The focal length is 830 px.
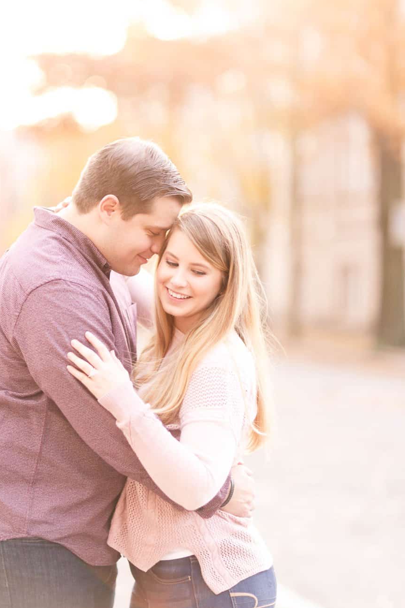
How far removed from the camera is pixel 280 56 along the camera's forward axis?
1784cm

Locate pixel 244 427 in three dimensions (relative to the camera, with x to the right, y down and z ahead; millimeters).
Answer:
(129, 379, 2555)

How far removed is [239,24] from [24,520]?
15.8 meters

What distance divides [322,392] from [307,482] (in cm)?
571

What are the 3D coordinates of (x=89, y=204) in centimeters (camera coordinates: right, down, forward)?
(-34, -30, 248)

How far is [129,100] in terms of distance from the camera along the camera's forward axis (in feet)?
61.3

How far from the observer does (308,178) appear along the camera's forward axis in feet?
101

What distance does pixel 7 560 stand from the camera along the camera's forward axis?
2284mm

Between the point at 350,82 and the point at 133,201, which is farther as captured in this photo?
the point at 350,82

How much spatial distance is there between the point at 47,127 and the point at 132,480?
52.5 feet

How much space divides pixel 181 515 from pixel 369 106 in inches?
582

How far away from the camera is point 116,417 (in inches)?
87.9

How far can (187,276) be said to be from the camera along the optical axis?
8.51ft

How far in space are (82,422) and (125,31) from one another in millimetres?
15349

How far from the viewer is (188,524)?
7.97 ft

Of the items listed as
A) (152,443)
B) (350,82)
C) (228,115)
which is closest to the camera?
(152,443)

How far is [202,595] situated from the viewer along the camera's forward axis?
2.41 metres

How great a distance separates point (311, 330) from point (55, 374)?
2529cm

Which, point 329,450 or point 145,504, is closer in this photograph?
point 145,504

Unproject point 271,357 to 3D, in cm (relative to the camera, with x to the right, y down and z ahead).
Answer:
(24, 19, 293)

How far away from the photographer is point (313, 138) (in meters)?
27.0

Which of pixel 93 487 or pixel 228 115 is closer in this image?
pixel 93 487

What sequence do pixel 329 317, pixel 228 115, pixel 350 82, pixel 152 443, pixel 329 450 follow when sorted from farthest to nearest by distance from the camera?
pixel 329 317, pixel 228 115, pixel 350 82, pixel 329 450, pixel 152 443
